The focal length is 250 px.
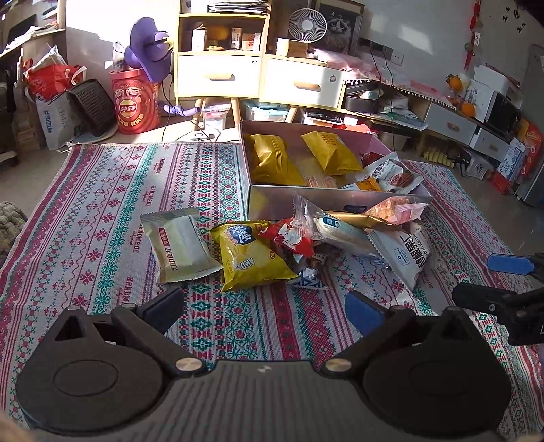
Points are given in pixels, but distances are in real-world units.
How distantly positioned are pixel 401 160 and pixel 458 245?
0.239m

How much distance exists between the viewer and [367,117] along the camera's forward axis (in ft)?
3.604

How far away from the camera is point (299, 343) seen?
186mm

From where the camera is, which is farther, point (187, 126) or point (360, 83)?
point (187, 126)

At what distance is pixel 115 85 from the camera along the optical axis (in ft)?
2.997

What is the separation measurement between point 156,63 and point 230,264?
1.150 meters

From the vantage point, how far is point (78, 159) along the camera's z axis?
327 millimetres

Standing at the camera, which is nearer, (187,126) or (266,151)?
(266,151)

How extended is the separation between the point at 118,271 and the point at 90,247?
5.4 cm

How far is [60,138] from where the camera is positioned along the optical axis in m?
0.953

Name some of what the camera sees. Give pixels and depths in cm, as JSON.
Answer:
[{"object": "pink box", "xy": [326, 201], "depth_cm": 26.5}, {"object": "pale bread packet", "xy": [180, 245], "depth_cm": 22.6}, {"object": "red packet", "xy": [289, 236], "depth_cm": 22.7}, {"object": "rug", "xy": [102, 211], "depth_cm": 26.0}, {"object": "yellow chip bag", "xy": [248, 258], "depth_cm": 20.5}, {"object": "white nut packet", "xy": [408, 252], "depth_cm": 21.1}]

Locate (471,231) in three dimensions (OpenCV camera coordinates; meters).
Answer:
(0.351, -0.003, 0.324)

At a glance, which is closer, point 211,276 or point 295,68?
point 211,276

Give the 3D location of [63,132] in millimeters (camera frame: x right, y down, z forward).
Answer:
(-1065, -532, 947)

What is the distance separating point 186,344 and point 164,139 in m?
1.101

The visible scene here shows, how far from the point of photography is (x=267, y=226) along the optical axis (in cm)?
24.6

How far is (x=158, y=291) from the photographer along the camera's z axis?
0.203 m

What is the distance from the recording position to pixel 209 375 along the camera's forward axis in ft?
0.182
